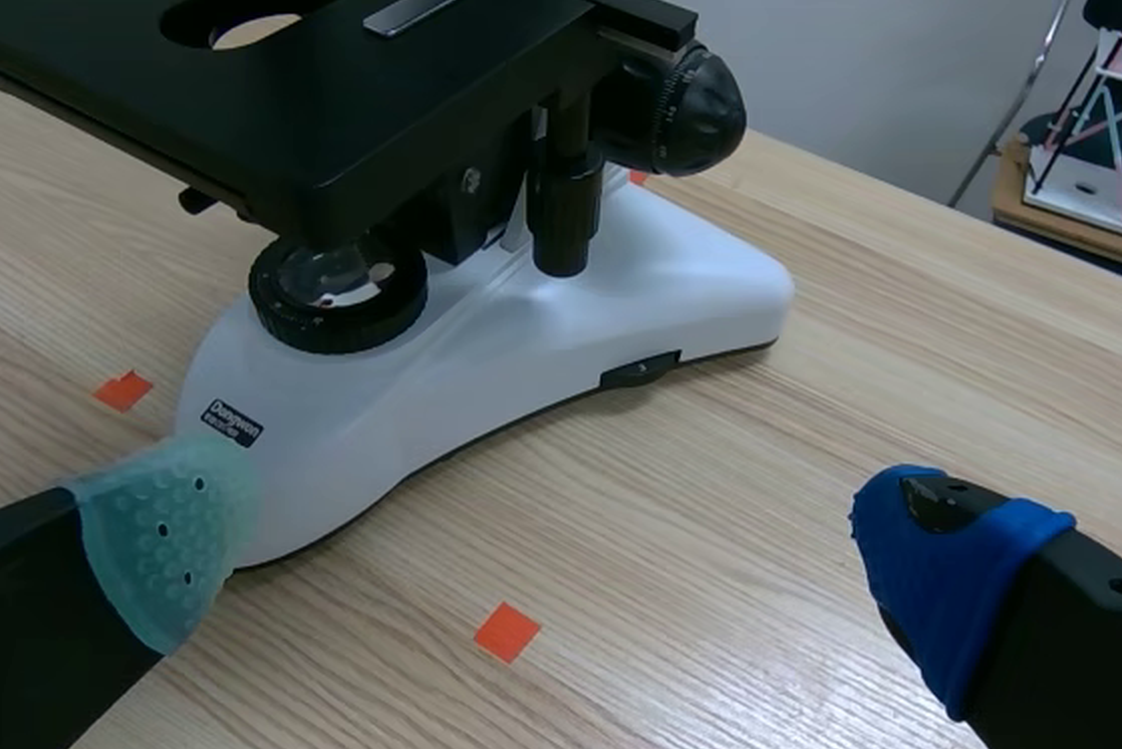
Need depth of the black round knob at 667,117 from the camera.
10.5 in or so.

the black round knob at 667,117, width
Approximately 2.1 in.

